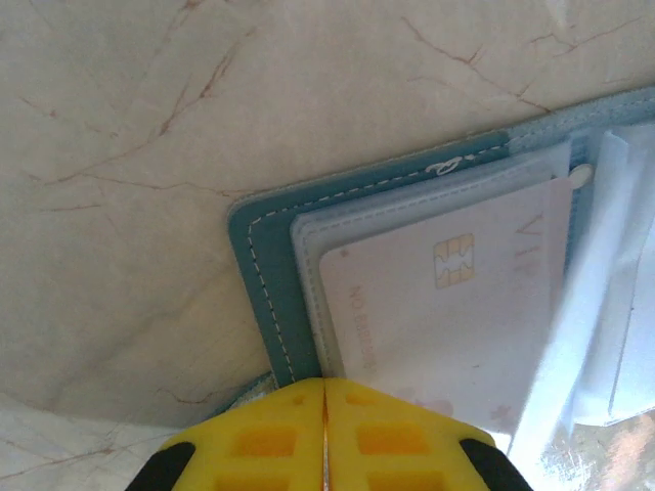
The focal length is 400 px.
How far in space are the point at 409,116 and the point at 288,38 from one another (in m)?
0.027

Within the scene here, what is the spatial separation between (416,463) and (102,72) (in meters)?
0.073

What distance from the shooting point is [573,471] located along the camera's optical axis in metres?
0.164

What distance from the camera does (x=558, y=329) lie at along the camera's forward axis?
10.2 centimetres

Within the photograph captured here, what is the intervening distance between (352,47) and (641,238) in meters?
0.082

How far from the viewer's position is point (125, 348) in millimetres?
78

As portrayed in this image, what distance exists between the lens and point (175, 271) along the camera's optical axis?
7.4 centimetres

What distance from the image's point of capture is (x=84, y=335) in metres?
0.074

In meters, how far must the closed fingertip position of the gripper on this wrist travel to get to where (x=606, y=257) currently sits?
0.075

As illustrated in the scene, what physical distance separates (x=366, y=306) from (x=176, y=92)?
52 millimetres

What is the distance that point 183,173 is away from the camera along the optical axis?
67 millimetres

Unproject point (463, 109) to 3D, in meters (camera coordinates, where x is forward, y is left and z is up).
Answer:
(0.079, -0.028, 0.027)

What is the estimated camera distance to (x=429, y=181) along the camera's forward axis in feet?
0.257

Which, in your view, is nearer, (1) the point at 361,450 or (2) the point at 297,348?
(1) the point at 361,450

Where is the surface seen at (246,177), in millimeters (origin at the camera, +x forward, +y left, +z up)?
(71, 13, 12)

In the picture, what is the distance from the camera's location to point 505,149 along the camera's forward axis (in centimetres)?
8.1

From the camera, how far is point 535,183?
82mm

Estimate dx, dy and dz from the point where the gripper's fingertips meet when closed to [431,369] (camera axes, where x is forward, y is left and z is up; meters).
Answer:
(0.001, -0.025, 0.006)

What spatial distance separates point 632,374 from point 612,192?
6.1cm

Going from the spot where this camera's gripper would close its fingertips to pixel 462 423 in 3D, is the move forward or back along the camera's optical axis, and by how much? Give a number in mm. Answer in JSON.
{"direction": "back", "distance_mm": 26}

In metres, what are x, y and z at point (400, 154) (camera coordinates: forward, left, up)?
(0.079, -0.015, 0.018)

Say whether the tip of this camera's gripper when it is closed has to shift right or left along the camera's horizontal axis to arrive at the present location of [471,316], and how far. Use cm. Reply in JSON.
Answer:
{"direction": "right", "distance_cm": 3.3}

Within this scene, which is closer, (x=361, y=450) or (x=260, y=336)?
(x=361, y=450)
